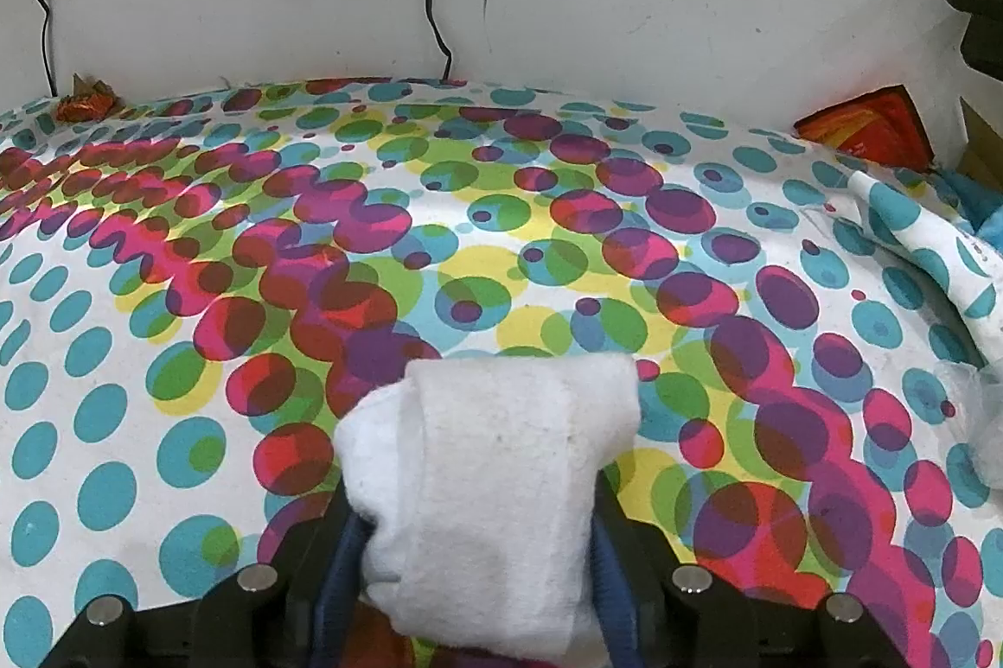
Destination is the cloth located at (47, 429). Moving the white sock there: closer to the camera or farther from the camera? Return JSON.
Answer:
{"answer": "farther"}
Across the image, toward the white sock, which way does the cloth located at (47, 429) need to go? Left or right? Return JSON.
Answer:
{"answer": "right"}
